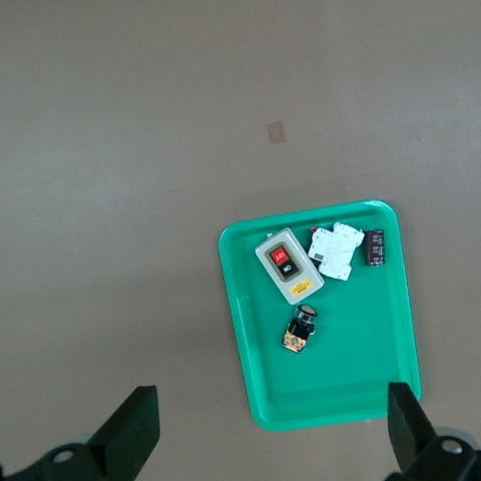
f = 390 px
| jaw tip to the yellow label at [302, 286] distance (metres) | 0.39 |
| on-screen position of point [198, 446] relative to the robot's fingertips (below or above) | below |
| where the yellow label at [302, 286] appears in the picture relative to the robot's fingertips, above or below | above |
